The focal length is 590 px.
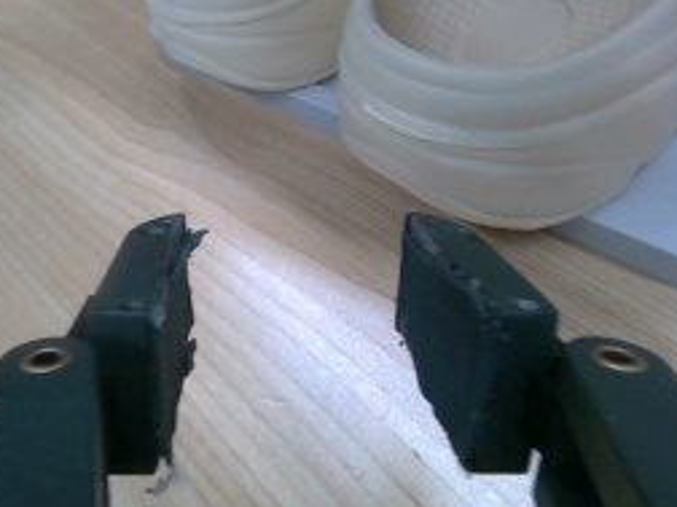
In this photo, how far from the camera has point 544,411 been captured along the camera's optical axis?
0.258 feet

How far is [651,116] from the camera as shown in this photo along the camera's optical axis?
15.1cm

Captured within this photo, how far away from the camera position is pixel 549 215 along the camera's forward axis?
6.44 inches

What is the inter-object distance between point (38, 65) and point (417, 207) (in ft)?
0.64

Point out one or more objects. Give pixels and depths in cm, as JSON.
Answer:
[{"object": "clogs", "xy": [541, 81], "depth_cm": 13.3}]

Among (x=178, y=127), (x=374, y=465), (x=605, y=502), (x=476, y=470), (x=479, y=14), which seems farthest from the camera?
(x=178, y=127)

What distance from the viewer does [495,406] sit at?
0.08m

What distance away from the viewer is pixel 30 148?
230mm

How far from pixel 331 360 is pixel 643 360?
0.341 feet

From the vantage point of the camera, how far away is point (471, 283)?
0.271 feet

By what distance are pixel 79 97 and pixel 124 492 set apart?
17.1cm

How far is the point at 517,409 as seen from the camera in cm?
8.1

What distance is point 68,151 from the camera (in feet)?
0.74

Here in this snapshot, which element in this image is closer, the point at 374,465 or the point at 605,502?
the point at 605,502

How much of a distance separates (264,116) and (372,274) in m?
0.08

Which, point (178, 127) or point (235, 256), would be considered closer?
point (235, 256)

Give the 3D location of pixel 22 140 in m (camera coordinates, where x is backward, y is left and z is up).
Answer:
(-0.233, 0.136, 0.049)

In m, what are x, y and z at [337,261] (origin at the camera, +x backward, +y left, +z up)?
(-0.187, 0.001, -0.002)
